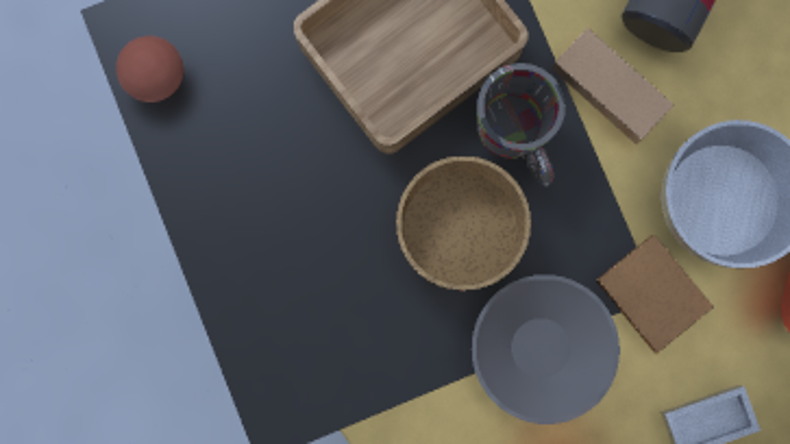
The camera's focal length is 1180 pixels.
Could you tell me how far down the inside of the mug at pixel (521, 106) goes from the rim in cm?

9cm.

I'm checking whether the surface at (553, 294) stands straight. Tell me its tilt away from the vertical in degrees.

43 deg.

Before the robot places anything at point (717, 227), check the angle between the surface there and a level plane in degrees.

0 deg.

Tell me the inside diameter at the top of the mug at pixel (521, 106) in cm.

6cm.

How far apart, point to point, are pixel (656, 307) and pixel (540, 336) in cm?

10cm.

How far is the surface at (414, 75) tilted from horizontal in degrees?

0 deg.

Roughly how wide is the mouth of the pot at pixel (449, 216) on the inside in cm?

10cm.

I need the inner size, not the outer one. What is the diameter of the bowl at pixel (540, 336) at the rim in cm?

12cm.

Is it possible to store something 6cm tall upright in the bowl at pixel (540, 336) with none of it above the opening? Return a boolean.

False

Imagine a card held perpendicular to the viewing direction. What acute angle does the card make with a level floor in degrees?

5 deg.

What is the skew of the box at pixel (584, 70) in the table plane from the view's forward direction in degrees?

44 deg.

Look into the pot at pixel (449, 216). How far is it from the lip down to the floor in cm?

6cm.

